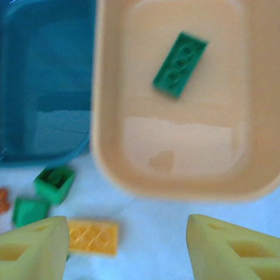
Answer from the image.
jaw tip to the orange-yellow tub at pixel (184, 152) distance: 173 millimeters.
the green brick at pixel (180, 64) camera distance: 237 millimeters.
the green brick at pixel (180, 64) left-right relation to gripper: Right.
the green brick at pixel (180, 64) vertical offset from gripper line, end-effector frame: Up 38 millimeters.
